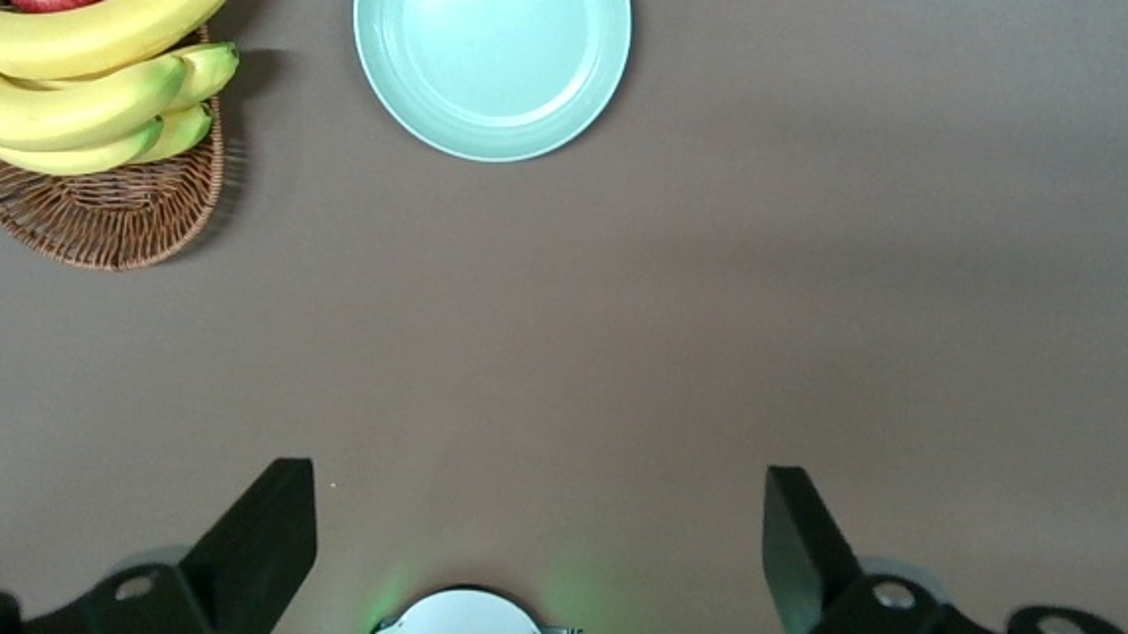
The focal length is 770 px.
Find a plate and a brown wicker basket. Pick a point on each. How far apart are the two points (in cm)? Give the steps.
Plate: at (492, 2), depth ≈ 55.9 cm
Brown wicker basket: at (119, 220), depth ≈ 60.2 cm
Difference across the image ≈ 34.1 cm
Depth difference = 60.2 − 55.9 = 4.3 cm
Straight-line distance = √(difference across the image² + depth difference²) = √(34.1² + 4.3²) = 34.4 cm
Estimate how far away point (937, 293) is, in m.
0.622
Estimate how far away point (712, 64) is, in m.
0.574
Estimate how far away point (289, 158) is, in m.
0.598
